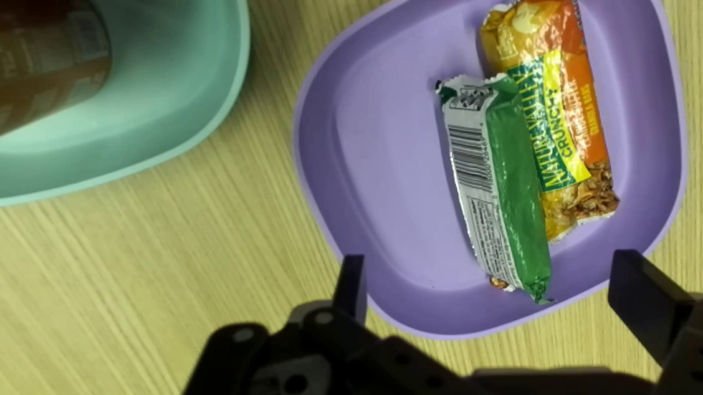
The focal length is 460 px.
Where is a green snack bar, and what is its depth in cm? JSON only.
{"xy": [491, 153], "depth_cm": 21.4}
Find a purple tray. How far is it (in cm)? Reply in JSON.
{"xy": [369, 156], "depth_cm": 24.9}
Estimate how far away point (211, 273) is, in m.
0.272
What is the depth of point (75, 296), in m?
0.268
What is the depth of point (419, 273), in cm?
28.1
